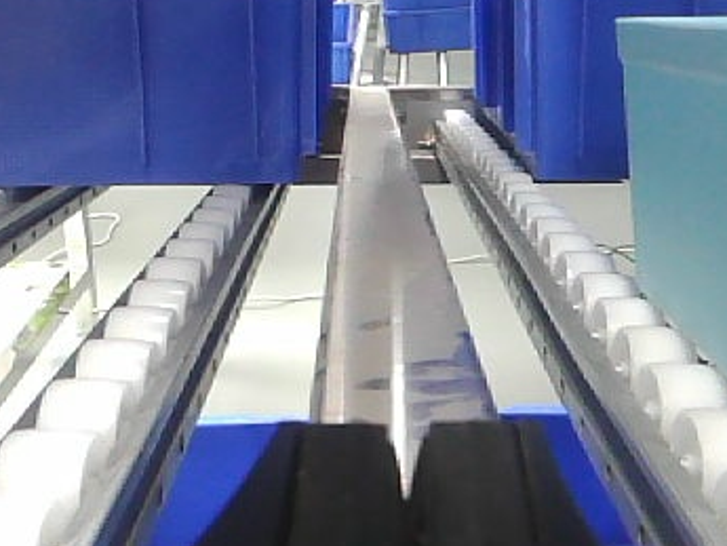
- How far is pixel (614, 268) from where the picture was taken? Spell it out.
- forty-seven centimetres
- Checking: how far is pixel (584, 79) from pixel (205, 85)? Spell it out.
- twenty-three centimetres
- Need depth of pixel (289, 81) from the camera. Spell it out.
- sixty-two centimetres
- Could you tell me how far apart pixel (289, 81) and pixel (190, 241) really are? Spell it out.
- twelve centimetres
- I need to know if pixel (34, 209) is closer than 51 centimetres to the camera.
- no
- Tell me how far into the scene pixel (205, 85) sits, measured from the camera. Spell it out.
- sixty-one centimetres
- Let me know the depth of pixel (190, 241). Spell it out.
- fifty-six centimetres
